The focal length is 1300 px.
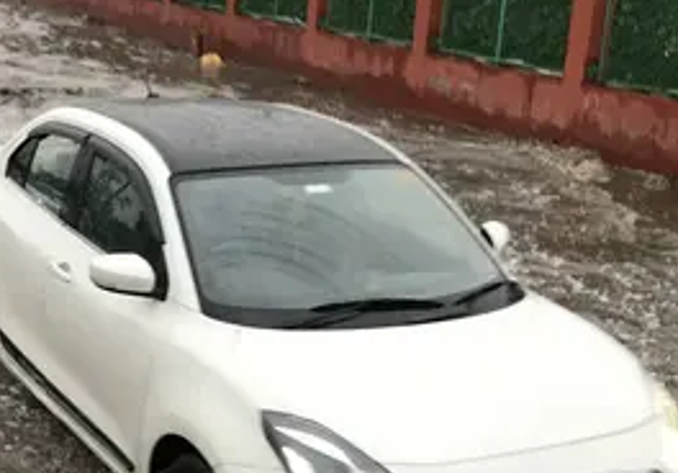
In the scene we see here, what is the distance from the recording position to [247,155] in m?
5.39

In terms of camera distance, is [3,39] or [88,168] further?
[3,39]

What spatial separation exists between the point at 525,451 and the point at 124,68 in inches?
778

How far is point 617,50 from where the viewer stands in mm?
14788

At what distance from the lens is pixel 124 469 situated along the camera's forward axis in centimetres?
490

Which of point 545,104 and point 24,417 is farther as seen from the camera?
point 545,104

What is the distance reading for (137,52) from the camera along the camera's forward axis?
26.0m

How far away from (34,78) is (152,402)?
55.4 feet

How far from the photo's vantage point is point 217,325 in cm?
456

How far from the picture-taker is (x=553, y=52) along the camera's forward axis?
1591 cm

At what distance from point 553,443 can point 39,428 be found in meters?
2.90

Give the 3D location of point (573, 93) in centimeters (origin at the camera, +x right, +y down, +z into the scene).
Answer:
(269, -163, 1530)

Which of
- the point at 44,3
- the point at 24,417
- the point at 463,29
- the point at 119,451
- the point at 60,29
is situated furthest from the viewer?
the point at 44,3

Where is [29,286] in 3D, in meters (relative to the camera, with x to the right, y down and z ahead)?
(-1.42, 0.23, 5.85)

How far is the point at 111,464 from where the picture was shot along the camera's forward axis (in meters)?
5.02

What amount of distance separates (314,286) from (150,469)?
0.91m

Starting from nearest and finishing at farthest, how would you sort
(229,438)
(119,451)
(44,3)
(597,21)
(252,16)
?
(229,438) < (119,451) < (597,21) < (252,16) < (44,3)

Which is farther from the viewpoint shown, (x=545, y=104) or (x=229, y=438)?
(x=545, y=104)

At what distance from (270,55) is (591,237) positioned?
14.0m

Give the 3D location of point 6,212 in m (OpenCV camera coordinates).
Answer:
(-1.63, -0.12, 6.27)

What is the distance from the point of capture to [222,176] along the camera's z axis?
5234 millimetres

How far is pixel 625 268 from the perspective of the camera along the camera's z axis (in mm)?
9917

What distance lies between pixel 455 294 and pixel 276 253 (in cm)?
71
